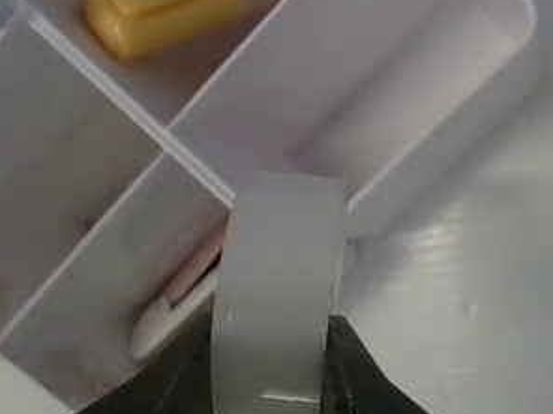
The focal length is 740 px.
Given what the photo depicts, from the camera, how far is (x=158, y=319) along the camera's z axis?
0.911 ft

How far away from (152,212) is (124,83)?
0.145ft

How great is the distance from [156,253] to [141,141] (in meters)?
0.06

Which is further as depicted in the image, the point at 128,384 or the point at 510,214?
the point at 510,214

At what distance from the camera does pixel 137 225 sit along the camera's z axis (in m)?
0.23

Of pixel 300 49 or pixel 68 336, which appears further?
pixel 68 336

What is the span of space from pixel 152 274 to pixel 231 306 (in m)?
0.15

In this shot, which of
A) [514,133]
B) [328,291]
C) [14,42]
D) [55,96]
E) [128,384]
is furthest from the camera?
[514,133]

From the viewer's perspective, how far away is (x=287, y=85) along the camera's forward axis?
0.22 metres

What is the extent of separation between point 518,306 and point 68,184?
169mm

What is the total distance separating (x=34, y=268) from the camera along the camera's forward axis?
0.27m

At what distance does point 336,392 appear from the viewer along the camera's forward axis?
10.1 cm

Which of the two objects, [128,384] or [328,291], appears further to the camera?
[328,291]

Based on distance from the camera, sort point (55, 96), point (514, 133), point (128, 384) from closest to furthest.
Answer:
1. point (128, 384)
2. point (55, 96)
3. point (514, 133)

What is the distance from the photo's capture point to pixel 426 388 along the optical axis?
0.27 meters

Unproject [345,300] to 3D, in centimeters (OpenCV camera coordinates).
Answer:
(2.7, 3.6, 28.3)

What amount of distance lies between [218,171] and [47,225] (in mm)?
98

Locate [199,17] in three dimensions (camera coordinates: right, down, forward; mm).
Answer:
(-23, -56, 222)

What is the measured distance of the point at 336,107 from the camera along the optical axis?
0.882ft

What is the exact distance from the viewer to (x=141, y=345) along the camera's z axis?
0.28 metres

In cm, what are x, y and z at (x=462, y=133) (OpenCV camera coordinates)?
(5.8, -2.3, 22.8)

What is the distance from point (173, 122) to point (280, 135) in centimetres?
5.1

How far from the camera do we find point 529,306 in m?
0.26
